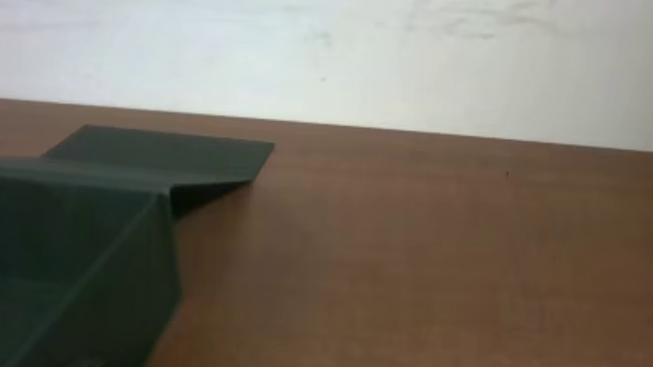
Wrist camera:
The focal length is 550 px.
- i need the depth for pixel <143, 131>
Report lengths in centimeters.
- About 59.8 cm from the camera.
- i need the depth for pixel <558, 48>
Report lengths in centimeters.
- About 55.5 cm from the camera.
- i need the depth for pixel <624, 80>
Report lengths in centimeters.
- About 55.9 cm from the camera.
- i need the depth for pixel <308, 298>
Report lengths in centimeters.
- About 37.5 cm from the camera.
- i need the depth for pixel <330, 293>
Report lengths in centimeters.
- About 37.8 cm from the camera.
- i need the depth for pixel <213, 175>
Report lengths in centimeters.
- About 52.0 cm from the camera.
